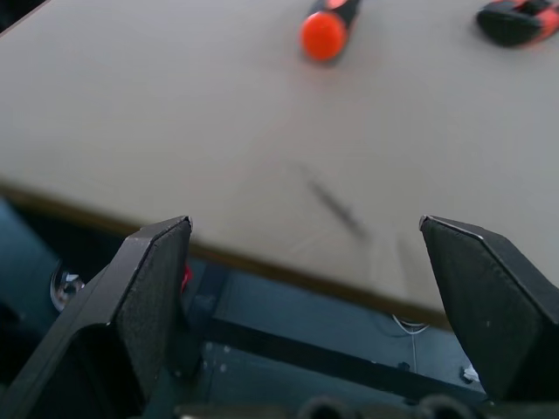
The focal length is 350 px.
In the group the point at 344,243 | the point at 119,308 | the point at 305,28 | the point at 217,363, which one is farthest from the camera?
the point at 217,363

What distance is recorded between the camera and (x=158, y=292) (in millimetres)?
77

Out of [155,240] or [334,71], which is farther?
[334,71]

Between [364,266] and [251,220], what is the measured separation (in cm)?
5.1

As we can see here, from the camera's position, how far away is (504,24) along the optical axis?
0.213 meters

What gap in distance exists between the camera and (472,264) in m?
0.079

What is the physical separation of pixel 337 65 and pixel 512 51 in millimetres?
120

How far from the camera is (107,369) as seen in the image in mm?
63

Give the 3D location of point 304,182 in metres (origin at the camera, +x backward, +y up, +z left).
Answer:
(-0.159, 0.013, -0.012)

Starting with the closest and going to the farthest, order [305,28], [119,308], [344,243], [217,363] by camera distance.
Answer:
[119,308] → [344,243] → [305,28] → [217,363]

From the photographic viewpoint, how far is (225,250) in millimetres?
144

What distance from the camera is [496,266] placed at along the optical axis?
71 millimetres

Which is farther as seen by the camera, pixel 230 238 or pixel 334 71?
pixel 334 71

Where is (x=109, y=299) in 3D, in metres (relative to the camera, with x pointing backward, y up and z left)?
(-0.062, -0.016, 0.030)

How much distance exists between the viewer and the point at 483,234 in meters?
0.079

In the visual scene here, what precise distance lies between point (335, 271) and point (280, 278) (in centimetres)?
2.3

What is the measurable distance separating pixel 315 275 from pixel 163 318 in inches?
2.82

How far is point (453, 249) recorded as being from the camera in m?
0.087

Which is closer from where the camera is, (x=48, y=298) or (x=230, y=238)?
(x=230, y=238)

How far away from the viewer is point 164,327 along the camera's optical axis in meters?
0.082

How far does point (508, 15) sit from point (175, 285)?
0.247m

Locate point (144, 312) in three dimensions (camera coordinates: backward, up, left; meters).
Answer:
(-0.069, -0.021, 0.027)

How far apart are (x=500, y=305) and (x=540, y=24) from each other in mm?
223
